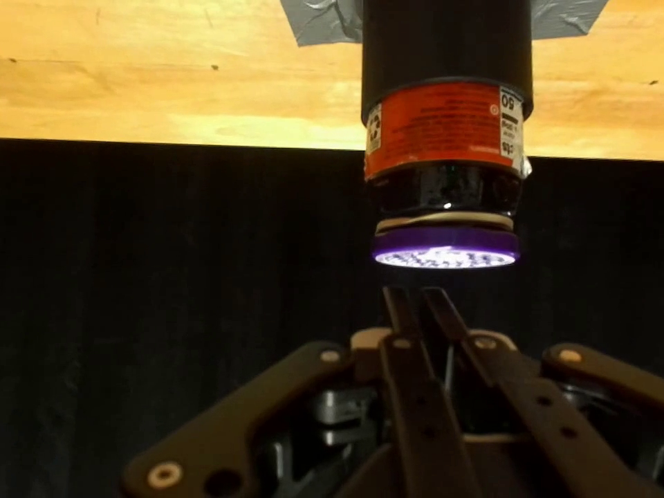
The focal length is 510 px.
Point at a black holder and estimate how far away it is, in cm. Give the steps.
Location: (445, 41)
Opposite edges: (362, 60), (531, 60)
Apparent size = 531 - 362 = 169 px
Real size ≈ 7.4 cm
Distance = focal length × real size / apparent size = 510 × 7.4 / 169 = 22.3 cm
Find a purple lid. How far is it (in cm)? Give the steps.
Location: (445, 243)
Opposite edges: (373, 246), (518, 246)
Apparent size = 518 - 373 = 145 px
Real size ≈ 5.8 cm
Distance = focal length × real size / apparent size = 510 × 5.8 / 145 = 20.4 cm
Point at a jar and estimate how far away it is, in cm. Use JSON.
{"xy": [442, 124], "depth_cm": 20.4}
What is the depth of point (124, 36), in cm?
30.6
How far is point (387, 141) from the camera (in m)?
0.22
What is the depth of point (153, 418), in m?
0.70
